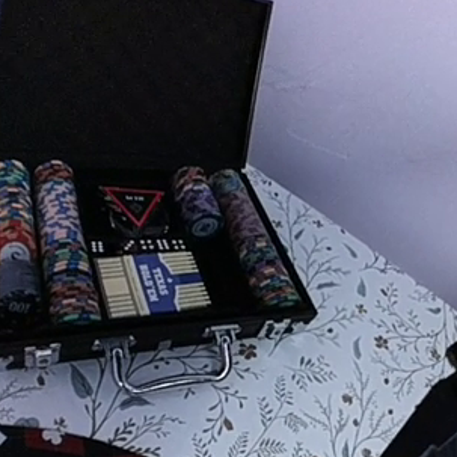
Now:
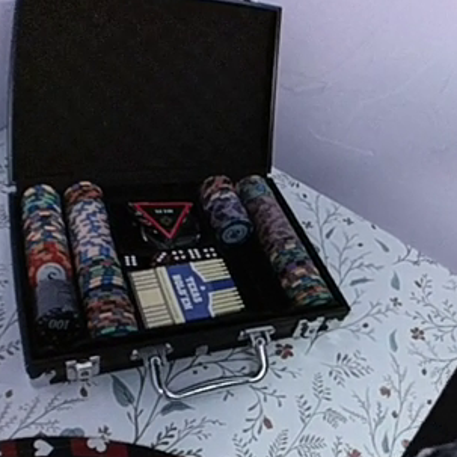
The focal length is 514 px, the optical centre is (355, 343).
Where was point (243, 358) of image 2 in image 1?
[206, 355]
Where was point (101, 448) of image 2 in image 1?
[56, 441]
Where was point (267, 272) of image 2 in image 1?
[235, 269]
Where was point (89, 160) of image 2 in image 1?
[63, 139]
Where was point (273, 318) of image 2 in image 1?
[239, 317]
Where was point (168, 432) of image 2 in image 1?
[126, 427]
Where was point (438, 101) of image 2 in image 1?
[419, 111]
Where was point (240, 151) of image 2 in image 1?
[216, 144]
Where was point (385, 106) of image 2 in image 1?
[365, 111]
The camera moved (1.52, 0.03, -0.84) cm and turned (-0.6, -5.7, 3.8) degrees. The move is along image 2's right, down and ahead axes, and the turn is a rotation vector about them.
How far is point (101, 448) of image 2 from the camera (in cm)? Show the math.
Match in image 1: (56, 441)
Lens distortion: too large to triangulate
Depth ≈ 34.1 cm
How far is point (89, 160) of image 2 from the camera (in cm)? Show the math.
Match in image 1: (63, 139)
Lens distortion: too large to triangulate
Depth ≈ 44.5 cm
